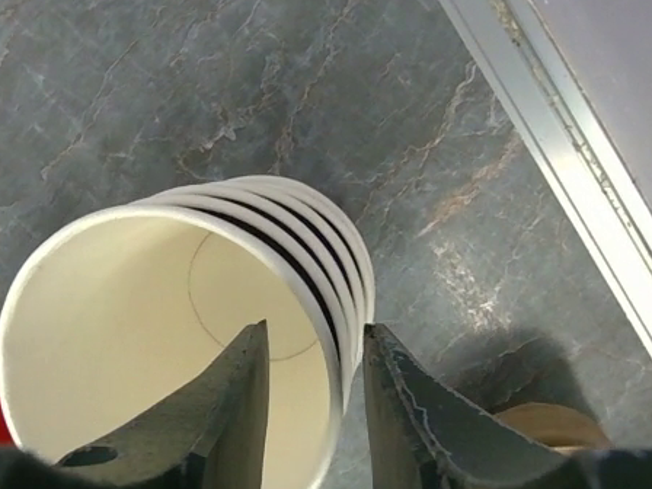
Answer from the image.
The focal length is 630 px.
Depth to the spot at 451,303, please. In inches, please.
13.2 in
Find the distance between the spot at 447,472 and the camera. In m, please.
0.065 m
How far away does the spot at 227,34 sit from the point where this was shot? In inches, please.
13.0 in
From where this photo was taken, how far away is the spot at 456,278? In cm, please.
33.4 cm
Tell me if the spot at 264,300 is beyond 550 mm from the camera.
no
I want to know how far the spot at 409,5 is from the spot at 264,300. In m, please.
0.173 m
